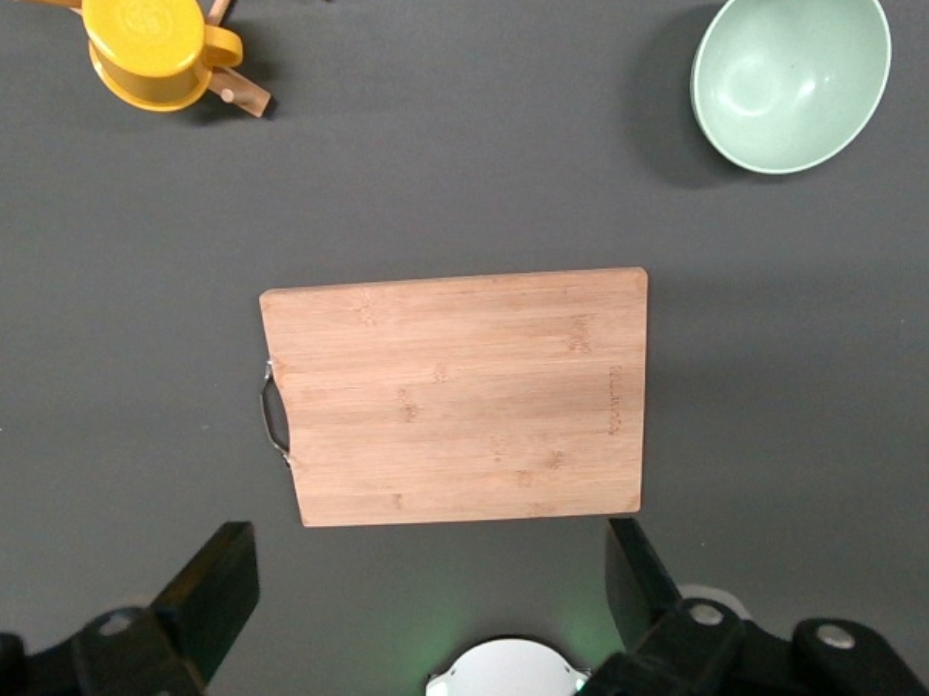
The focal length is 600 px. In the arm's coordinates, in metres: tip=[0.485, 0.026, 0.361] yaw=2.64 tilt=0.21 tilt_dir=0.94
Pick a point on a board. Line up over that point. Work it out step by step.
Board: pixel (457, 394)
Spot straight below the gripper: (469, 281)
Gap right in the picture ≈ -0.012 m
Gap up in the picture ≈ -0.103 m
Picture right, in the arm's axes = (cos(yaw), sin(yaw)) = (cos(2.64), sin(2.64)) = (-0.877, 0.481)
Picture up, in the arm's axes = (-sin(yaw), cos(yaw)) = (-0.481, -0.877)
Move = gap right × picture right + gap up × picture up = -0.012 × (-0.877, 0.481) + (-0.103) × (-0.481, -0.877) = (0.060, 0.085) m
Target = tip + move = (0.485, 0.026) + (0.060, 0.085) = (0.545, 0.111) m
Distance to move = √(0.060² + 0.085²) = 0.104 m
Lined up already (within 0.02 m)? 0.104 ≥ 0.02, so no
